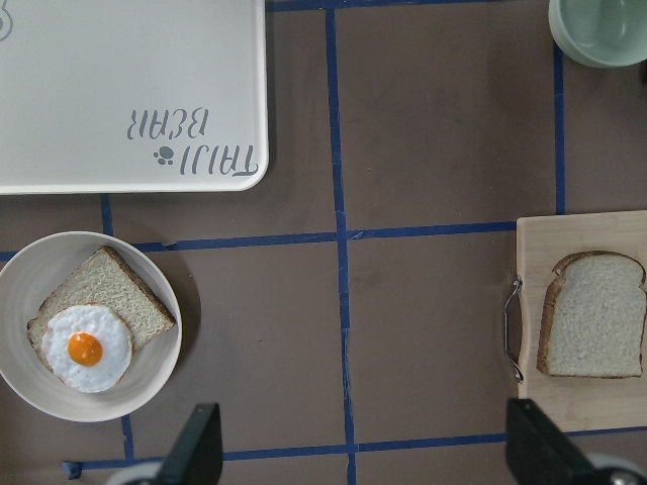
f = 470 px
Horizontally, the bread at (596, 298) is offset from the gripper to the right.
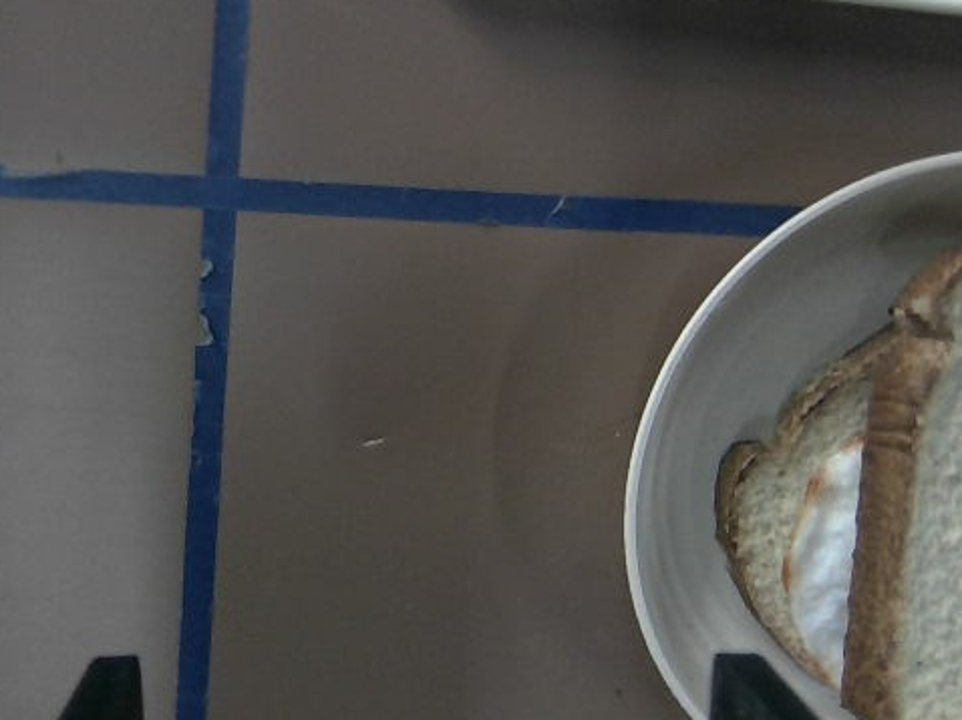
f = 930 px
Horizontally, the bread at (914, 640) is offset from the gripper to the right.
